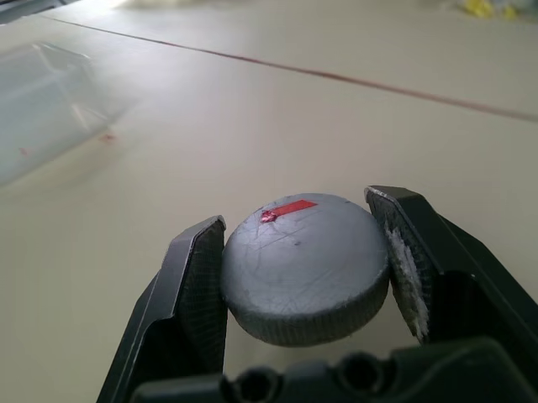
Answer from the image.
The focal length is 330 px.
The camera is separated from the round grey lid at pixel <304, 269> by 8 cm.
To fit around the round grey lid at pixel <304, 269>, the fingers should spread 4 cm.
